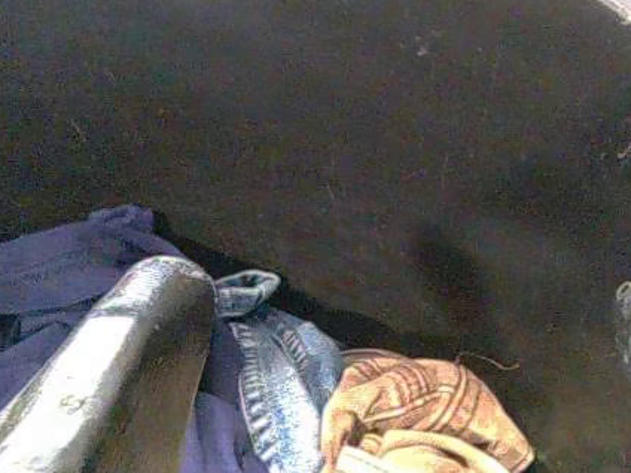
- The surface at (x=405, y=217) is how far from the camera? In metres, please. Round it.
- I'd estimate 0.25 m.
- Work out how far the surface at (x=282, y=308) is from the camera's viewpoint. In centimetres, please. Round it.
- Close to 31 cm.
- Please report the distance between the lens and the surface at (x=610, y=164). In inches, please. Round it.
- The surface at (x=610, y=164) sits about 6 in away.
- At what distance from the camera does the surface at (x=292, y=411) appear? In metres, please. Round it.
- Around 0.24 m.
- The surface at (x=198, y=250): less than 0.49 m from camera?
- yes
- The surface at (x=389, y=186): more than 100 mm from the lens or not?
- yes
